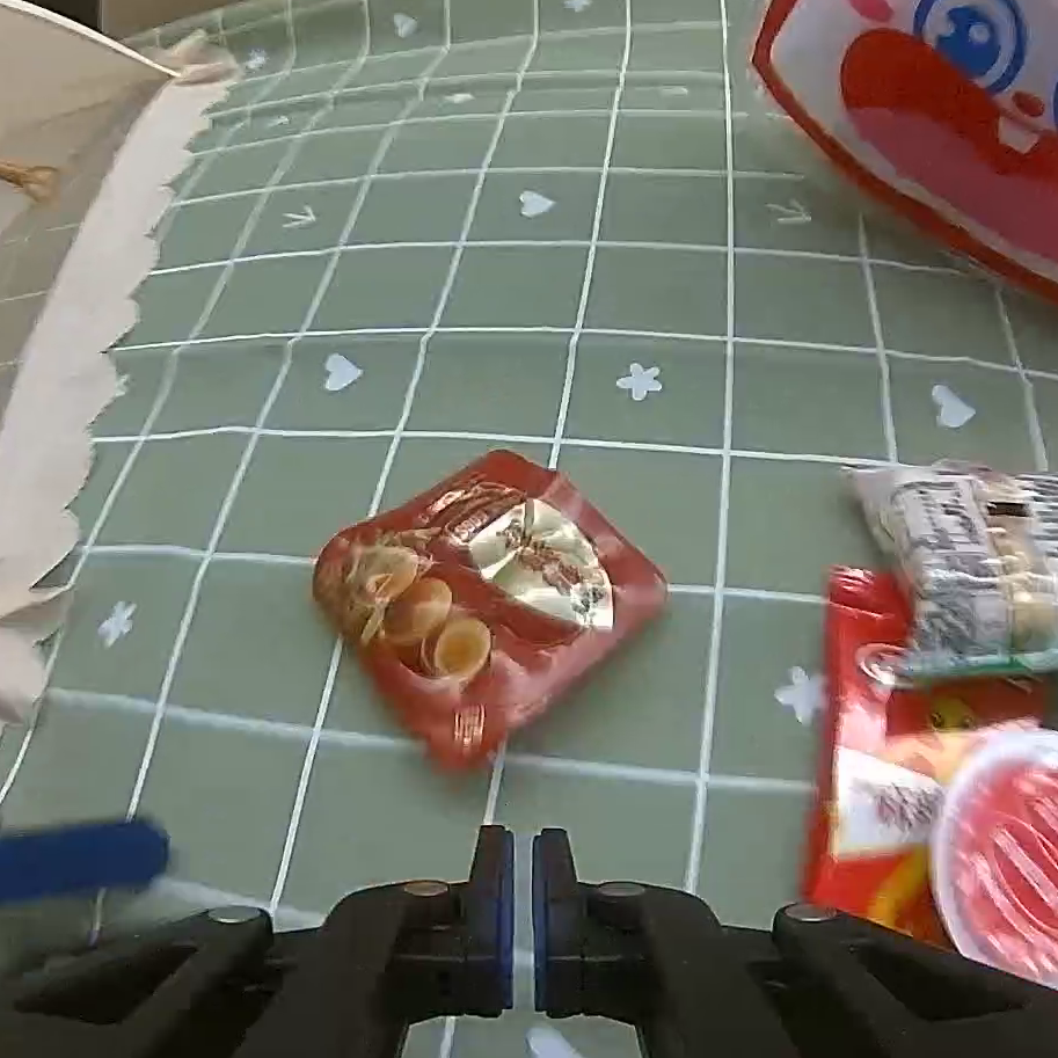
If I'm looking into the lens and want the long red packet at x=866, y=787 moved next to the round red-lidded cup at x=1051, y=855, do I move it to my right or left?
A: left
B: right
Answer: A: left
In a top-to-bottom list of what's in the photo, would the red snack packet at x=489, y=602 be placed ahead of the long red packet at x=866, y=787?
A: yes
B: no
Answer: A: yes
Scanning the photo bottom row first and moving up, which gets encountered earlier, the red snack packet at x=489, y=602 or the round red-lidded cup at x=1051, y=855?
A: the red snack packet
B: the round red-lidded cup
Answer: B: the round red-lidded cup
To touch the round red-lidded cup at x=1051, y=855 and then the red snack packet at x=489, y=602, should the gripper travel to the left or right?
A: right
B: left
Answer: B: left
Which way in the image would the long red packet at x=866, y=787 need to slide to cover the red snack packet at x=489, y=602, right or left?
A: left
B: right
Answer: A: left
